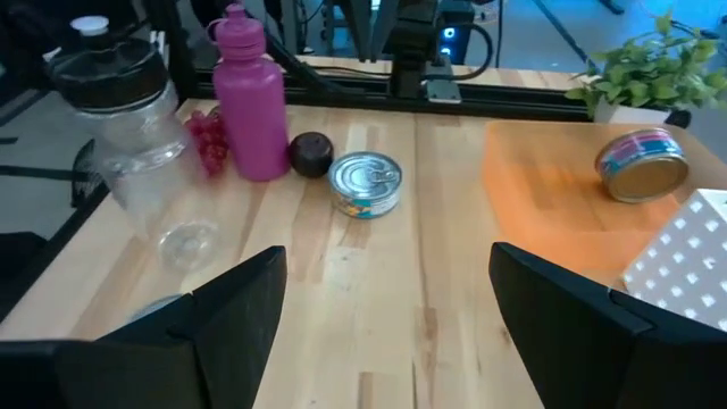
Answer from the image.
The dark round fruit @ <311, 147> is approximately 5.4 cm in width.
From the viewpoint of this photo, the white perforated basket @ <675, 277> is 30.4 cm away.
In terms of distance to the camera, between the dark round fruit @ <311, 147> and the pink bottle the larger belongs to the dark round fruit.
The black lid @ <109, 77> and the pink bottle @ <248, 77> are 16.3 cm apart.
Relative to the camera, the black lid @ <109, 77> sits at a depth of 22.7 cm.
